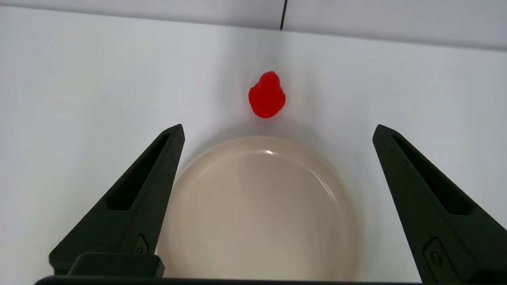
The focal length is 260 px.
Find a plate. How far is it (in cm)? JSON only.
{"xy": [262, 221], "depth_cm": 29.4}
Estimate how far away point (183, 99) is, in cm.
34.1
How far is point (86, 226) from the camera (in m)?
0.074
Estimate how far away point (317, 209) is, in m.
0.300
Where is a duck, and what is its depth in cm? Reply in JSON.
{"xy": [266, 95], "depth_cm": 31.1}
